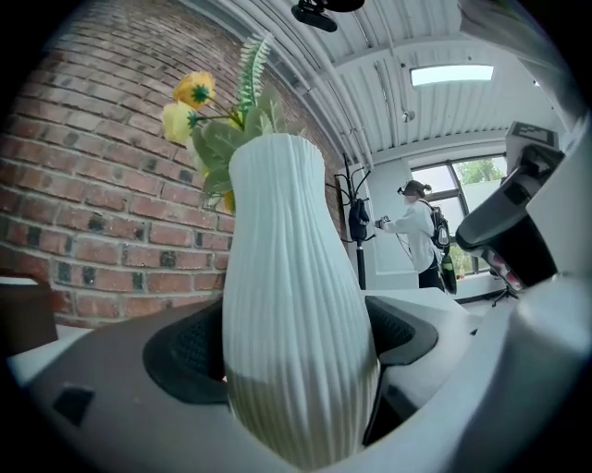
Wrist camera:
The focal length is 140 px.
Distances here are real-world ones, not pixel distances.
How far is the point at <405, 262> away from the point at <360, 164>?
That's roughly 1663 mm.
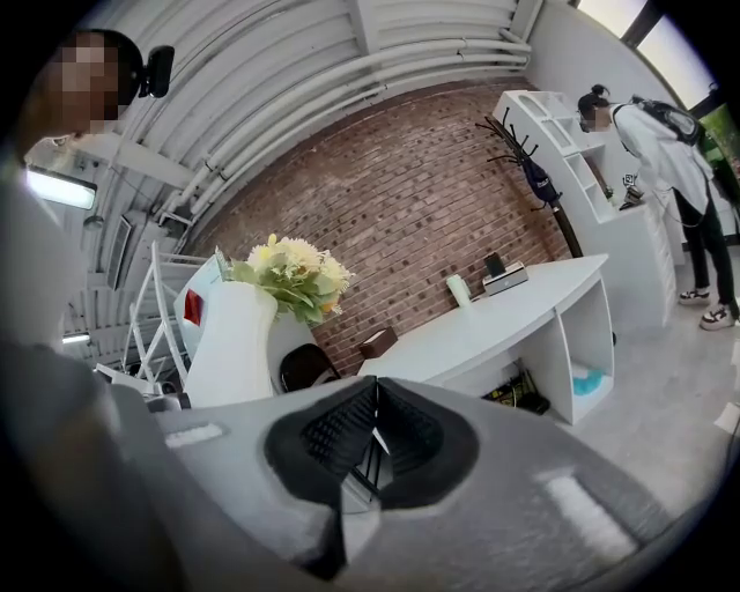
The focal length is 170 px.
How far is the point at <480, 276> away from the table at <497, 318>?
That's roughly 538 mm.
